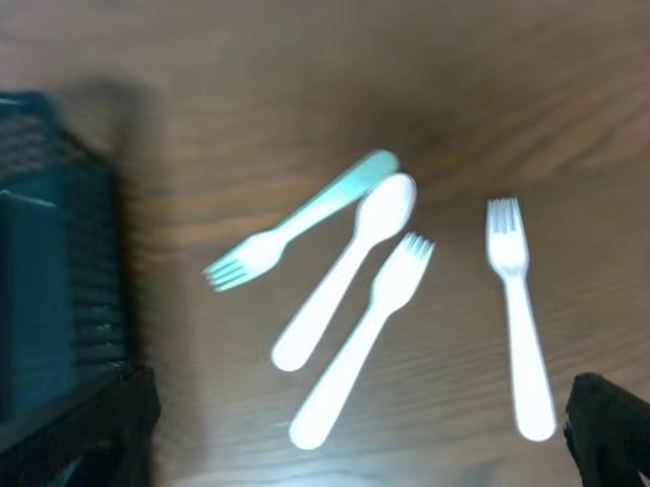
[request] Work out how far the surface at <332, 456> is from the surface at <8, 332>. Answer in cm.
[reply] 25.3
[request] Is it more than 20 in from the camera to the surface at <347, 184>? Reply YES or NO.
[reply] NO
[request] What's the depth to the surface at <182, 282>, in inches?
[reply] 13.2
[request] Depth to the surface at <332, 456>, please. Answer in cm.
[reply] 29.4
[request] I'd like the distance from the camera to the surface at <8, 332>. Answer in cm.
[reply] 33.8
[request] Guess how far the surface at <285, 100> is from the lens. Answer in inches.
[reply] 13.9
